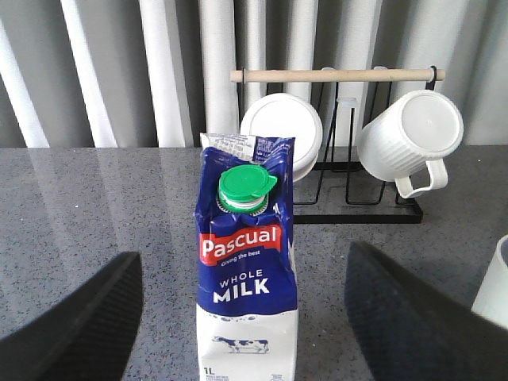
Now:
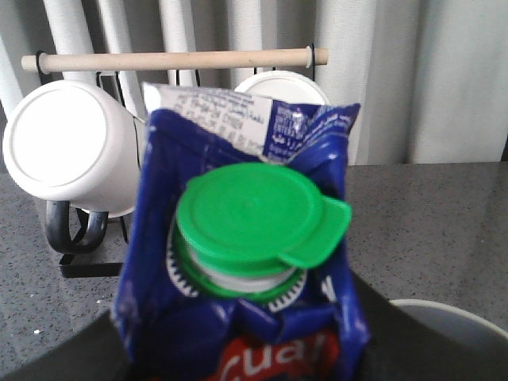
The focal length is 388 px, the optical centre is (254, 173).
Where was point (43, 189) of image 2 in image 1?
hidden
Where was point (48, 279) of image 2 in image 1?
hidden
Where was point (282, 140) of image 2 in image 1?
moved
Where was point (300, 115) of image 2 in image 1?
moved
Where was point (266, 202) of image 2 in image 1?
moved
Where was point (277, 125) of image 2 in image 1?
moved
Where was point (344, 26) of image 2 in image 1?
[435, 41]
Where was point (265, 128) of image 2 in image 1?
moved
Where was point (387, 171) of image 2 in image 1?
hidden
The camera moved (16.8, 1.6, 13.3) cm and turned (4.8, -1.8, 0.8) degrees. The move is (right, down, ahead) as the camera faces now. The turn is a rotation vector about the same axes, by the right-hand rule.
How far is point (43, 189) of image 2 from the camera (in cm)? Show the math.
Match in image 1: hidden, so can't triangulate
Depth: about 24.4 cm
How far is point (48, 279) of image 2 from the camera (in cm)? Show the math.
Match in image 1: hidden, so can't triangulate
Depth: about 34.6 cm
